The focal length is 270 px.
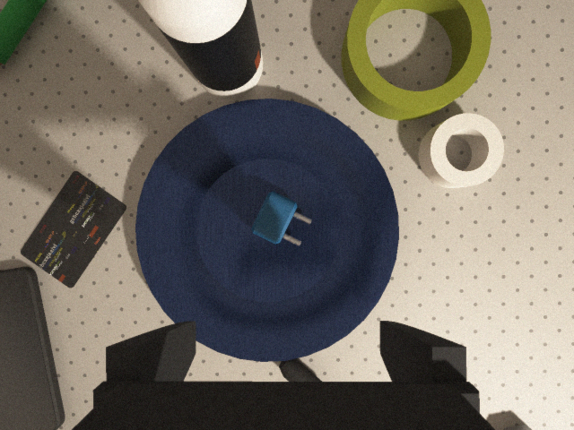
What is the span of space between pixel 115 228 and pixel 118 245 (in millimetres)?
15

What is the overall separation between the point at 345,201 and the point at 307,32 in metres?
0.14

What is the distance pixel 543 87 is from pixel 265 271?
271mm

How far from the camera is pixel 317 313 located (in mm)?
216

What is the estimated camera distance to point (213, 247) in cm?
22.2

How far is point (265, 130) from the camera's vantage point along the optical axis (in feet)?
0.69

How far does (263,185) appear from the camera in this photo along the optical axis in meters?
0.22

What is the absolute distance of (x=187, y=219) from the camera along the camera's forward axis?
220mm

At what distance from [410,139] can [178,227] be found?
20.1cm

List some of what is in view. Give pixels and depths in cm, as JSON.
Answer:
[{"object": "card", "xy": [73, 229], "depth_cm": 22.7}, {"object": "plate", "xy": [247, 270], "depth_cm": 22.2}, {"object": "phone", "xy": [26, 356], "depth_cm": 22.4}, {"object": "bottle", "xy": [213, 41], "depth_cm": 14.8}, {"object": "plug", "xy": [277, 219], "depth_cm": 20.3}]

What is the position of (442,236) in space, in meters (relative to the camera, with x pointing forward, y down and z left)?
(0.223, 0.018, -0.128)

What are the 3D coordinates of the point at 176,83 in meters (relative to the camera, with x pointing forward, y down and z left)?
(0.223, -0.108, 0.091)

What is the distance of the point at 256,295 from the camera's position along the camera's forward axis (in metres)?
0.22

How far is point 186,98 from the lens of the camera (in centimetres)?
22.3

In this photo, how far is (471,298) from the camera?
0.22 m
